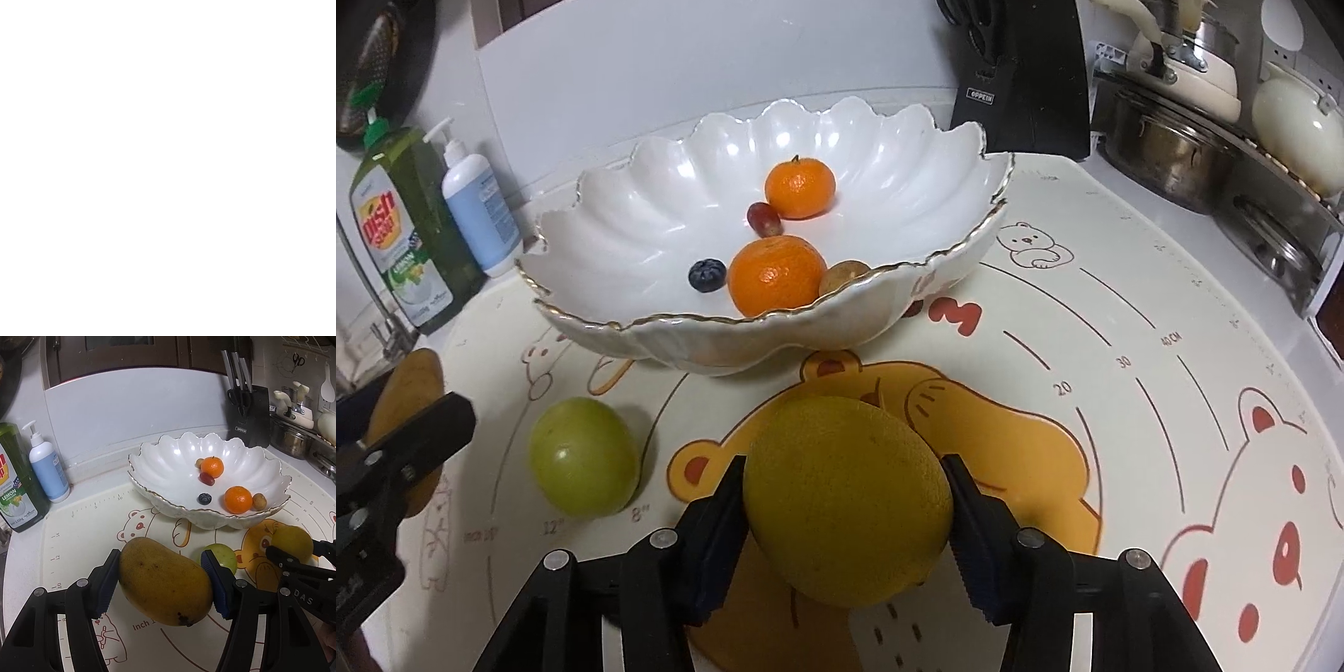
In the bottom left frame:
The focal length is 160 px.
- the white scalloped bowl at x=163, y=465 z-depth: 330 mm
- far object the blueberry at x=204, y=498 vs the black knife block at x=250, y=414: The black knife block
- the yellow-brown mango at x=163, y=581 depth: 82 mm
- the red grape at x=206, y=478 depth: 291 mm
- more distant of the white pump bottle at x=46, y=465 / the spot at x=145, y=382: The spot at x=145, y=382
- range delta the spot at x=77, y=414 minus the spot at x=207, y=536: 52 mm
